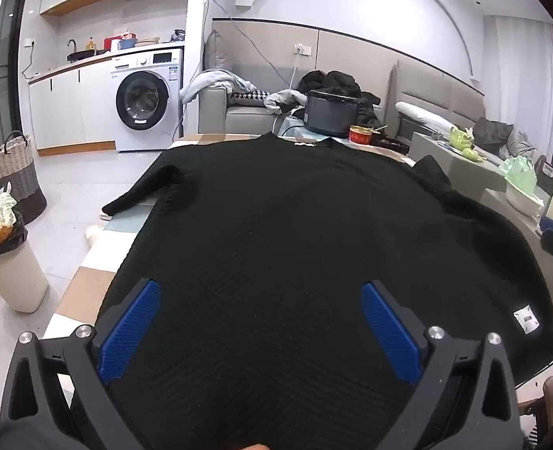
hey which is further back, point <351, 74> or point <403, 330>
point <351, 74>
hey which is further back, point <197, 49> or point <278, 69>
point <278, 69>
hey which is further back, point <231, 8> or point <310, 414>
point <231, 8>
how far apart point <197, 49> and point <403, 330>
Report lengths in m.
2.35m
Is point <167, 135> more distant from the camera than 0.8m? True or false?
true
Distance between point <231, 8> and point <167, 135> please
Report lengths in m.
1.59m
